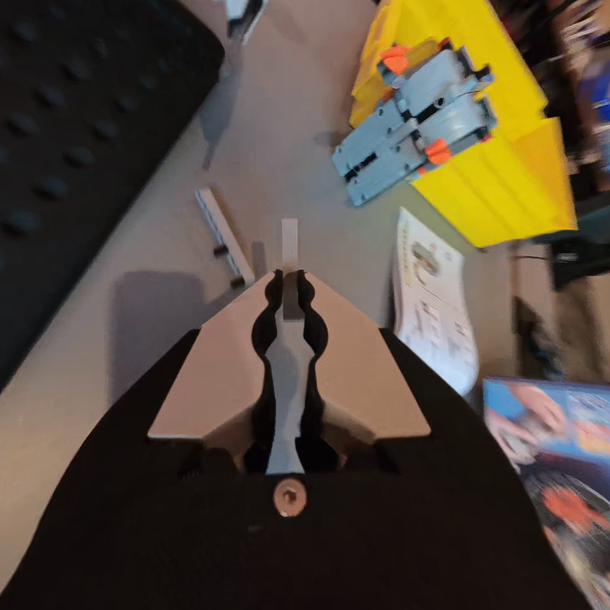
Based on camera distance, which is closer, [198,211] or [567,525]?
[198,211]

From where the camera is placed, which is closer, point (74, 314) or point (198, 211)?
point (74, 314)

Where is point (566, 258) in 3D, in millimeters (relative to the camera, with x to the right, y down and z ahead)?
(1903, -342, 2143)

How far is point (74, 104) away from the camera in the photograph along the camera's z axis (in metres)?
0.136

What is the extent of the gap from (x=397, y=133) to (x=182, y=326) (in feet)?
0.711

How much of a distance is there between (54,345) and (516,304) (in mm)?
576

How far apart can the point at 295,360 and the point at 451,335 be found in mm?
186

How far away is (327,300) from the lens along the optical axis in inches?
4.35

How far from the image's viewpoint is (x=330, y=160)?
27.5cm

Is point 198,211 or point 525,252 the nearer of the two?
point 198,211

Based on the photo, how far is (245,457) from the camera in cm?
17.1

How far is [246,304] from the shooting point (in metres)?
0.107

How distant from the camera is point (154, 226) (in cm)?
16.7

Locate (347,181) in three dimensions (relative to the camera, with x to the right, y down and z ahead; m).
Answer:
(0.042, -0.124, 0.284)

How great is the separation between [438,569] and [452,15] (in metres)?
0.522

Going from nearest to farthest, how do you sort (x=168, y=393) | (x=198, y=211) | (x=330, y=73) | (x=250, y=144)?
1. (x=168, y=393)
2. (x=198, y=211)
3. (x=250, y=144)
4. (x=330, y=73)

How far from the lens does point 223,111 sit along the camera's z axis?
214 millimetres

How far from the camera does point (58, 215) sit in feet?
0.406

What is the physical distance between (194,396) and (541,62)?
385.8 centimetres

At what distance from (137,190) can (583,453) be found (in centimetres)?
40.1

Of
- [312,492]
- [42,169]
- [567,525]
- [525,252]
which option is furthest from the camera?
[525,252]

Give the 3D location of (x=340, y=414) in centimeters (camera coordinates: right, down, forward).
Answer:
(0.8, 2.6, 6.9)

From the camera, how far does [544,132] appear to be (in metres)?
0.426
